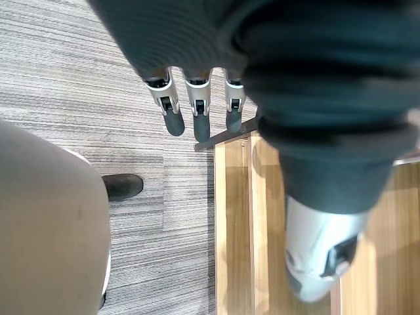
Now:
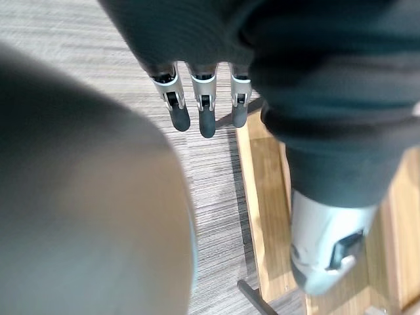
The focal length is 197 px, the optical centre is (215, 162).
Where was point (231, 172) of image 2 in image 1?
[205, 197]
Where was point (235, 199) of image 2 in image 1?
[206, 226]
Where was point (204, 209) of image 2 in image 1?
[170, 233]
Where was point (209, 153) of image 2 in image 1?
[185, 174]
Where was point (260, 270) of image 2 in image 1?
[219, 308]
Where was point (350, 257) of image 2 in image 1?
on the gripper
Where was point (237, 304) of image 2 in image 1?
out of view
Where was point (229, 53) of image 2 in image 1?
on the gripper
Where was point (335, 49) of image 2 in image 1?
on the gripper
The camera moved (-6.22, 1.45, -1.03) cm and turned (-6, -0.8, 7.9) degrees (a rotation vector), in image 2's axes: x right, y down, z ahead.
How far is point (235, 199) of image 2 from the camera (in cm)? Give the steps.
Match in image 1: (206, 226)
Lens distortion: small
With the camera's turn undone = (206, 226) rotated by (6, 0.8, -7.9) degrees = (216, 204)
Disparity in x = 216 − 235 = -19 px
Pixels from centre = 216 − 215 = 1 px
Depth = (focal length × move right − pixels from centre × move ahead) ÷ disparity = (197 × (-6.22) − 1 × (-1.03)) ÷ (-19) = (-1225.34 − (-1.03)) ÷ (-19) = -1224.31 ÷ (-19) = 64.4 cm
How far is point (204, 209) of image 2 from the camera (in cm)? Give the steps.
Match in image 1: (170, 233)
Lens distortion: small
With the camera's turn undone = (170, 233) rotated by (6, 0.8, -7.9) degrees = (183, 215)
Disparity in x = 183 − 204 = -21 px
Pixels from centre = 183 − 215 = -32 px
Depth = (focal length × move right − pixels from centre × move ahead) ÷ disparity = (197 × (-6.22) − (-32) × (-1.03)) ÷ (-21) = (-1225.34 − 32.96) ÷ (-21) = -1258.3 ÷ (-21) = 59.9 cm
